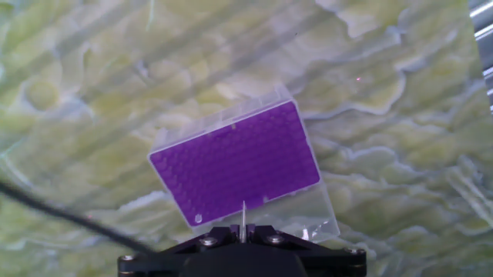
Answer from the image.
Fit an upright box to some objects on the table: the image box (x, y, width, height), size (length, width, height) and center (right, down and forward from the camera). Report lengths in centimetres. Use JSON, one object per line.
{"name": "purple pipette tip box", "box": [148, 90, 172, 137], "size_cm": [11.8, 8.0, 4.6], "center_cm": [-0.9, 1.3, 29.7]}

